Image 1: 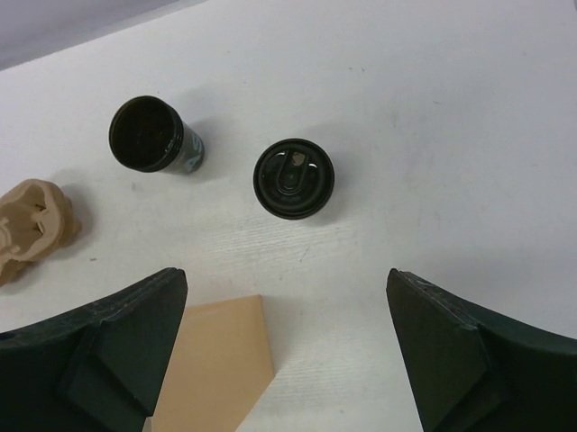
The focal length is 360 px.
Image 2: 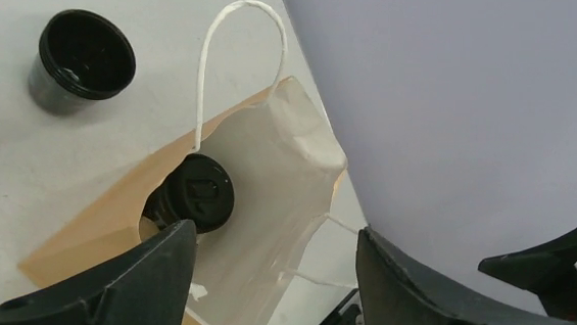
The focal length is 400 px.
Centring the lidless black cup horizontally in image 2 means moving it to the right.
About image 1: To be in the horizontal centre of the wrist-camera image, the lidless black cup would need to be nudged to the right.
